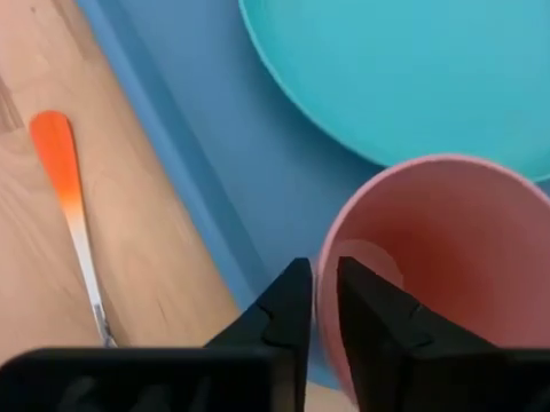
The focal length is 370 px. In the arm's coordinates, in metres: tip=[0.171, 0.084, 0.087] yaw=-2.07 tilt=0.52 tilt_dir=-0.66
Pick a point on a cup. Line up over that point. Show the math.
Cup: pixel (448, 223)
Where the gripper would land: (289, 268)
Error right in the picture ≈ 0.049 m
Error up in the picture ≈ 0.017 m
Picture right, in the arm's axes = (cos(yaw), sin(yaw)) = (cos(-2.07), sin(-2.07)) = (-0.479, -0.878)
Picture up, in the arm's axes = (-sin(yaw), cos(yaw)) = (0.878, -0.479)
Move = error right * picture right + error up * picture up = 0.049 * (-0.479, -0.878) + 0.017 * (0.878, -0.479) = (-0.009, -0.051) m
New position = tip + move = (0.171, 0.084) + (-0.009, -0.051) = (0.162, 0.033) m
Length of the move = sqrt((-0.009)^2 + (-0.051)^2) = 0.052 m
Lined up before the move (within 0.02 m)? 0.052 >= 0.02, so no
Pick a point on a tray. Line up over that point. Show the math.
Tray: pixel (265, 176)
Where the gripper would land: (289, 268)
Error right in the picture ≈ -0.013 m
Error up in the picture ≈ 0.050 m
Picture right, in the arm's axes = (cos(yaw), sin(yaw)) = (cos(-2.07), sin(-2.07)) = (-0.479, -0.878)
Picture up, in the arm's axes = (-sin(yaw), cos(yaw)) = (0.878, -0.479)
Move = error right * picture right + error up * picture up = -0.013 * (-0.479, -0.878) + 0.050 * (0.878, -0.479) = (0.050, -0.013) m
New position = tip + move = (0.171, 0.084) + (0.050, -0.013) = (0.221, 0.071) m
Length of the move = sqrt(0.050^2 + (-0.013)^2) = 0.052 m
Lined up before the move (within 0.02 m)? 0.052 >= 0.02, so no
